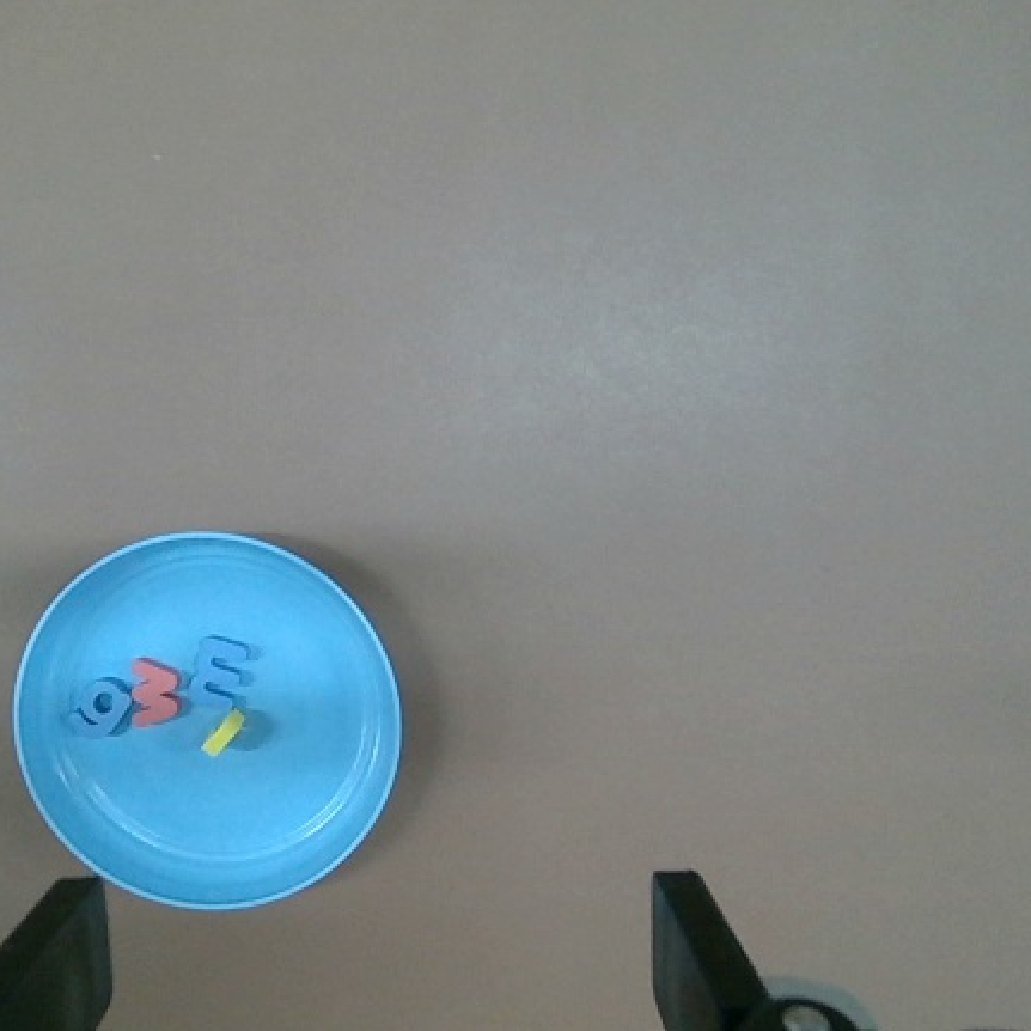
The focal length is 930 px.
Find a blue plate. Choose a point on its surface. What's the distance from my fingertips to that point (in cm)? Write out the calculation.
Where the fingertips would meet: pixel (382, 886), depth ≈ 16.4 cm
Blue plate: pixel (185, 635), depth ≈ 48.3 cm
Ahead = object depth − fingertip depth = 48.3 − 16.4 = 31.9 cm
Right of the fingertips ≈ -12.4 cm
Down from the fingertips ≈ -1.5 cm
Straight-line distance = √(ahead² + right² + down²) = √(31.9² + (-12.4)² + (-1.5)²) = 34.3 cm
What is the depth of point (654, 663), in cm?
48.6
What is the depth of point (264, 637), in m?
0.482
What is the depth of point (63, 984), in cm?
13.1
